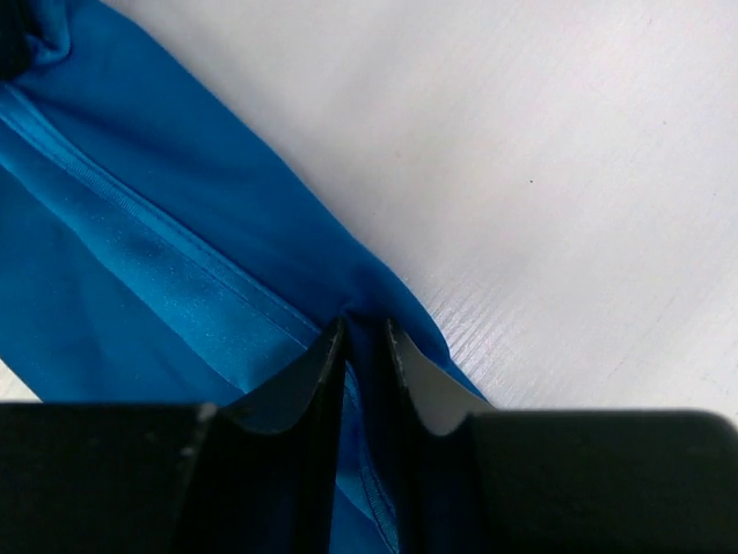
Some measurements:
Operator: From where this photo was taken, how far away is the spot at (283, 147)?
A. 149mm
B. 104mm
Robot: A. 149mm
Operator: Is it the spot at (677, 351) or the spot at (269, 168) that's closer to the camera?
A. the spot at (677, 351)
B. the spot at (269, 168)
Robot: B. the spot at (269, 168)
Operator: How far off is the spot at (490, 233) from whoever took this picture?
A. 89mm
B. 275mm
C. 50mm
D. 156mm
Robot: D. 156mm
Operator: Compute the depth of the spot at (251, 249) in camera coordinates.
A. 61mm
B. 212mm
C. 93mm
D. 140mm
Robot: D. 140mm
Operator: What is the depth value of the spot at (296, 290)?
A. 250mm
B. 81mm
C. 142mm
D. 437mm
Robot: C. 142mm
